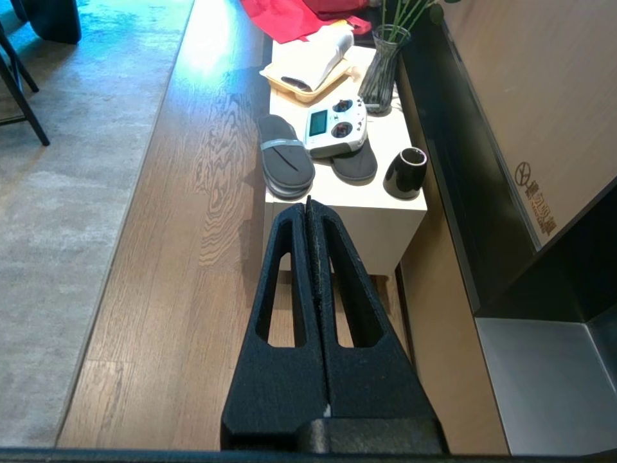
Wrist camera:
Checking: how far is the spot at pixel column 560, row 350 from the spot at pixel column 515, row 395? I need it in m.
0.159 metres
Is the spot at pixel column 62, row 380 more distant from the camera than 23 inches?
yes
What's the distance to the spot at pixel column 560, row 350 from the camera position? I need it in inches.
33.8 inches
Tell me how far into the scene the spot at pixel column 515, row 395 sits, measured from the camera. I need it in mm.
781 millimetres
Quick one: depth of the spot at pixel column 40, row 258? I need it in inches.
47.8 inches
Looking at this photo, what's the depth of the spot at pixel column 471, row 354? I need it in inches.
34.4 inches
